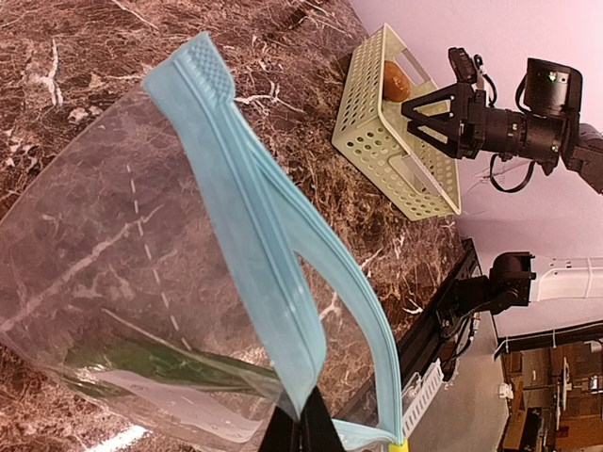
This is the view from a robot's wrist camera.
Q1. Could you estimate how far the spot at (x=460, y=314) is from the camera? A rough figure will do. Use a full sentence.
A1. Along the camera's viewing axis, the spot at (x=460, y=314) is 0.49m out.

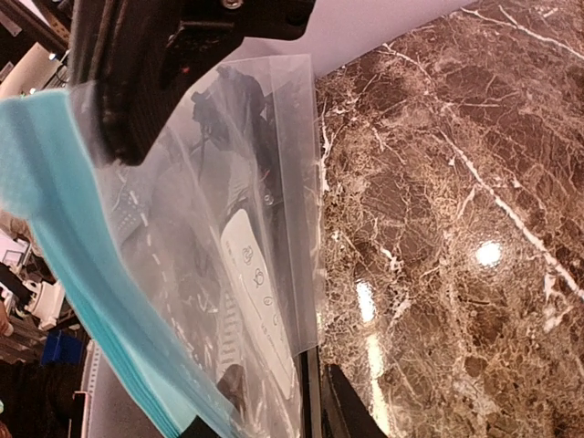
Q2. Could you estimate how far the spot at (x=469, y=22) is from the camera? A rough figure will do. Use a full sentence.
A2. Along the camera's viewing axis, the spot at (x=469, y=22) is 0.36m out.

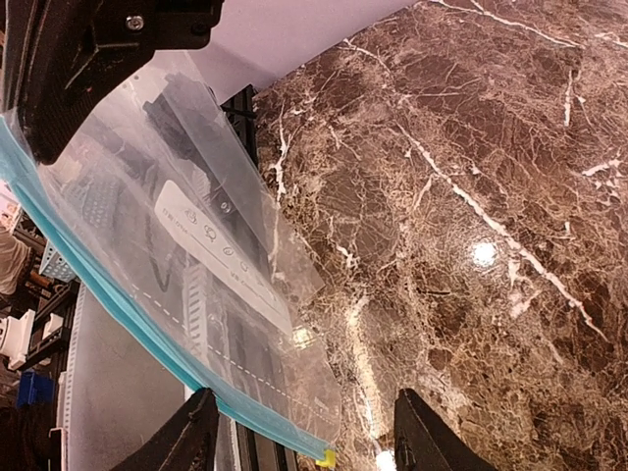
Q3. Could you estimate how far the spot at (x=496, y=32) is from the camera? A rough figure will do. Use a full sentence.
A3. Along the camera's viewing axis, the spot at (x=496, y=32) is 0.32m out.

